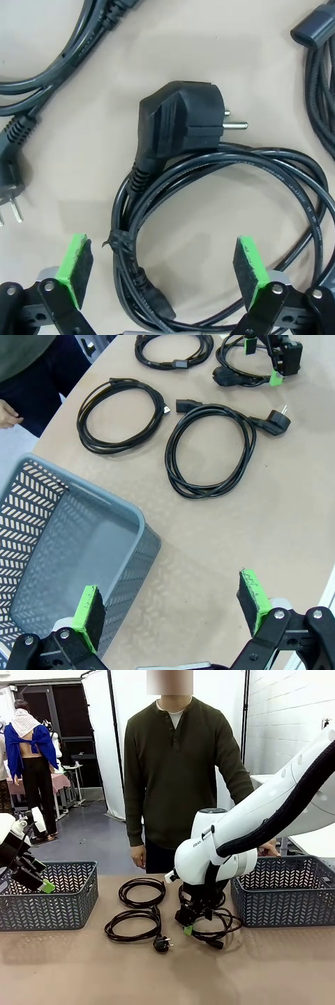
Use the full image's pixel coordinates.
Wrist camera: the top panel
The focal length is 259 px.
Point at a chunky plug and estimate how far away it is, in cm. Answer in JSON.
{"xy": [182, 125], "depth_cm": 11.8}
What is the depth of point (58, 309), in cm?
6.8
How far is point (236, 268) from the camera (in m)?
0.125
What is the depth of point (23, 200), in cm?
15.0
